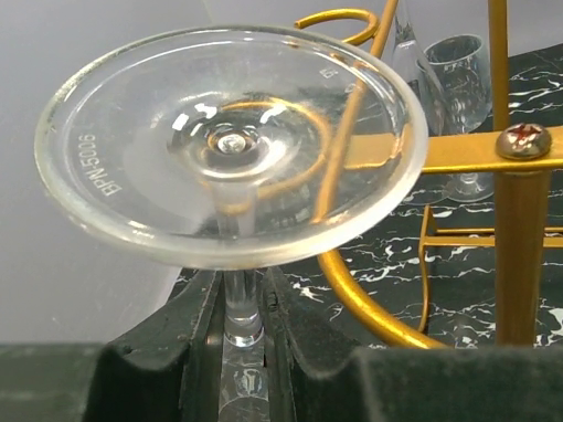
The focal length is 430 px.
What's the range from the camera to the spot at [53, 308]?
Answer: The spot at [53, 308] sits about 46.6 cm away.
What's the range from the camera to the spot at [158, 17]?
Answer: The spot at [158, 17] sits about 70.5 cm away.
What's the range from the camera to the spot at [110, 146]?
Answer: The spot at [110, 146] sits about 9.1 cm away.
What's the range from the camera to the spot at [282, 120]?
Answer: The spot at [282, 120] sits about 10.1 cm away.
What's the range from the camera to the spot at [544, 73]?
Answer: The spot at [544, 73] sits about 65.5 cm away.
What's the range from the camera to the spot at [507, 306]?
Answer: The spot at [507, 306] sits about 12.0 cm away.
